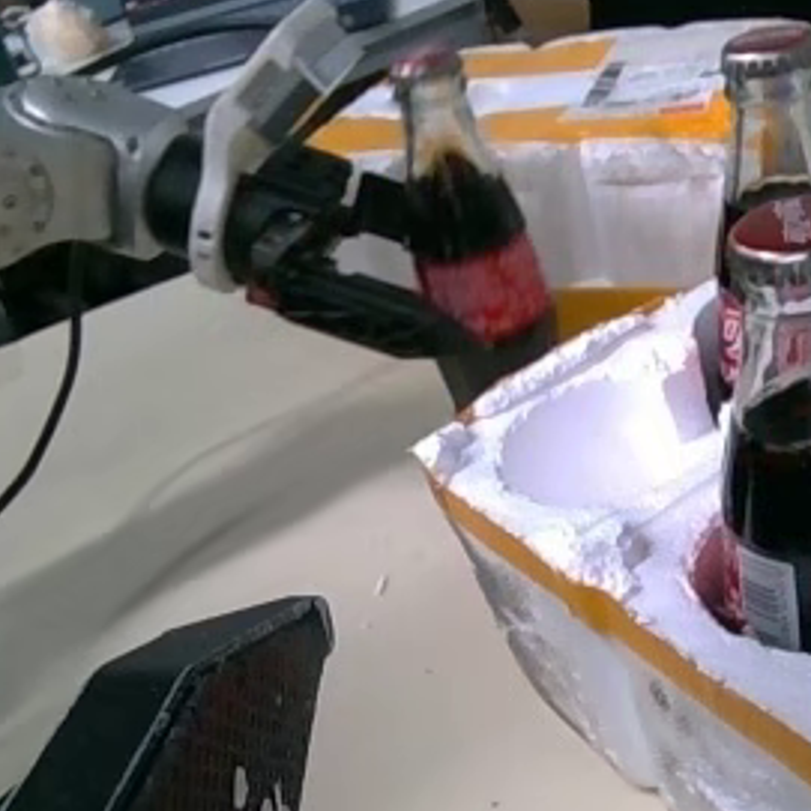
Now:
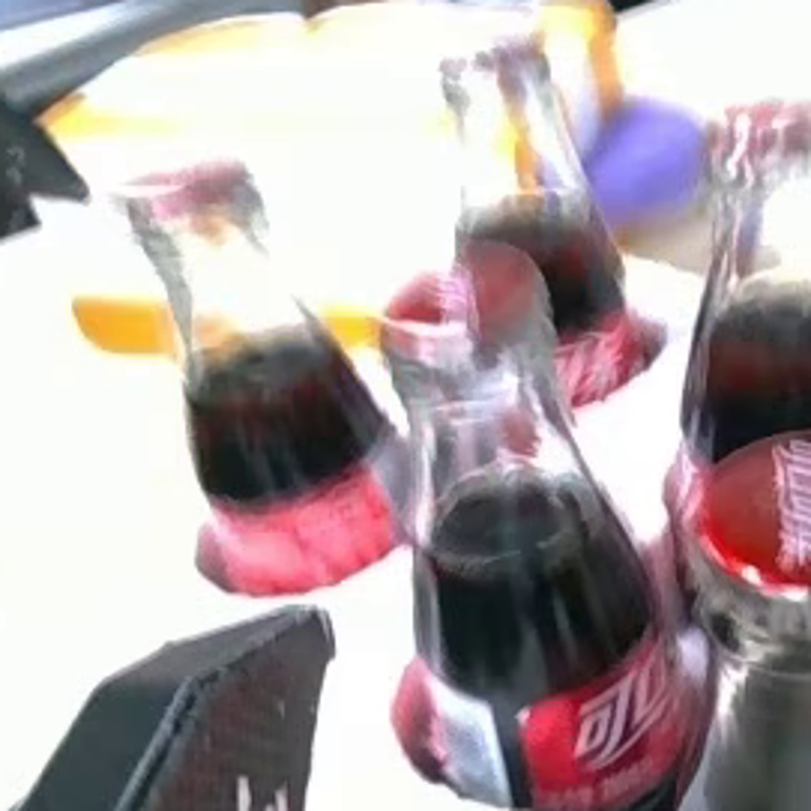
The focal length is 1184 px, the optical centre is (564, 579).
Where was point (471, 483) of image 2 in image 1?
[789, 385]
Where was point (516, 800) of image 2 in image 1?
[807, 649]
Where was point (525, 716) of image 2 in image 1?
out of view
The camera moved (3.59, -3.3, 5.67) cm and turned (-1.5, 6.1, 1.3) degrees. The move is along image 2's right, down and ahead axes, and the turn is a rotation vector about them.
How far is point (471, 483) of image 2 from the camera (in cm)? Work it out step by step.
In image 1: (789, 385)
Lens distortion: small
Corrected for the turn = (789, 385) rotated by (1.5, -6.1, -1.3) degrees = (657, 352)
Shift in x = 657 - 471 = 186 px
Pixels from centre = 657 - 564 = 93 px
Depth = (focal length * move right - pixels from centre * move ahead) / shift = (1184 * 3.59 - 93 * 5.67) / 186 = (4250.56 - 527.31) / 186 = 3723.25 / 186 = 20.0 cm
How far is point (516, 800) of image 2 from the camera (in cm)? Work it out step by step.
In image 1: (807, 649)
Lens distortion: small
Corrected for the turn = (807, 649) rotated by (1.5, -6.1, -1.3) degrees = (679, 613)
Shift in y = 613 - 800 = -187 px
Pixels from centre = 613 - 579 = 34 px
Depth = (focal length * move down - pixels from centre * move ahead) / shift = (1184 * (-3.3) - 34 * 5.67) / (-187) = (-3907.2 - 192.78) / (-187) = -4099.98 / (-187) = 21.9 cm
